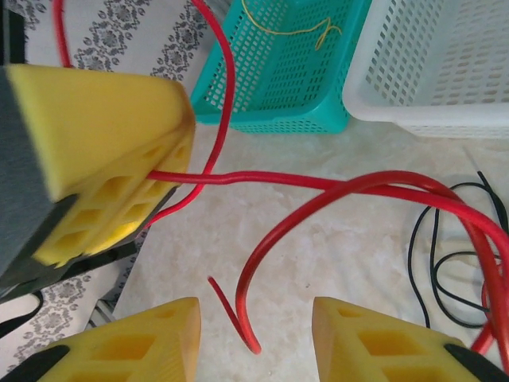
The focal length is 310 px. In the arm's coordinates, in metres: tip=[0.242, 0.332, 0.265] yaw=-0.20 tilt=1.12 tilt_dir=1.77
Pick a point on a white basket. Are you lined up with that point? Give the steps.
White basket: pixel (428, 73)
Going straight down, the gripper lands at: (445, 350)
Gap right in the image ≈ 0.066 m (as if seen from straight overhead; perspective puts the point's pixel left of the landing spot)
Gap up in the image ≈ 0.279 m
Image right, in the arm's axes = (cos(yaw), sin(yaw)) = (cos(-0.20), sin(-0.20)) = (0.980, -0.199)
Image up, in the arm's axes = (-sin(yaw), cos(yaw)) = (0.199, 0.980)
Move = gap right * image right + gap up * image up = 0.066 * (0.980, -0.199) + 0.279 * (0.199, 0.980) = (0.120, 0.260) m
New position = tip + move = (0.242, 0.332) + (0.120, 0.260) = (0.362, 0.592) m
Distance to move = sqrt(0.120^2 + 0.260^2) = 0.286 m
Lined up (within 0.02 m)? 0.286 >= 0.02, so no
